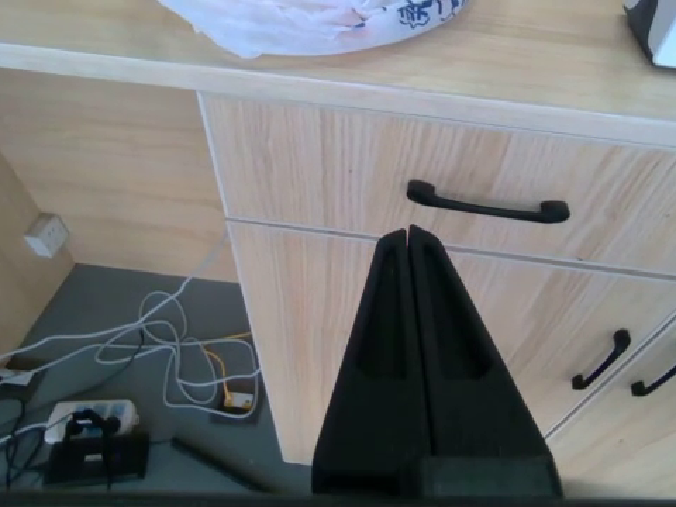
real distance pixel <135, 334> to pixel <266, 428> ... 44.1 centimetres
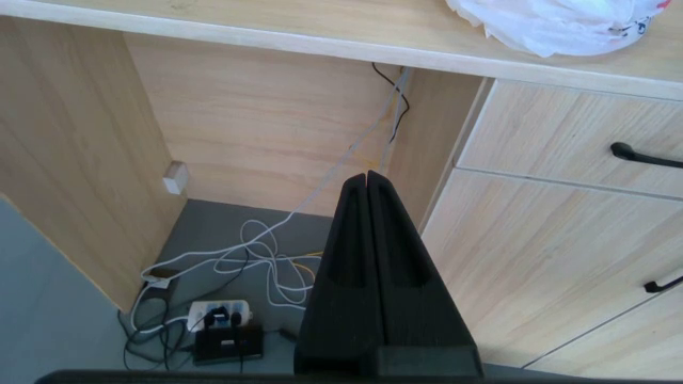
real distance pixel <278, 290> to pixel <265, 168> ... 41.2 centimetres
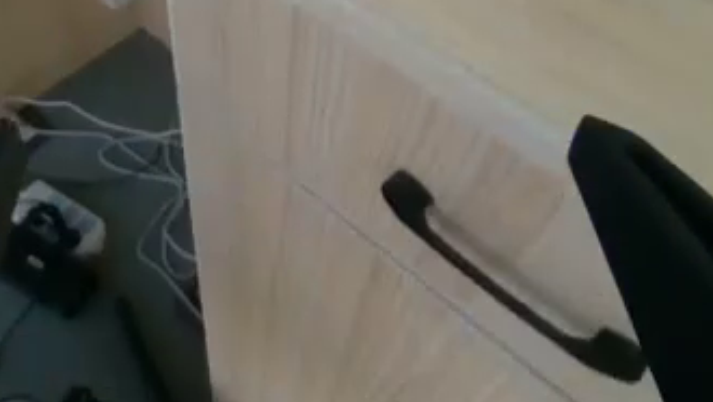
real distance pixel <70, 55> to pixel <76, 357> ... 63.7 centimetres
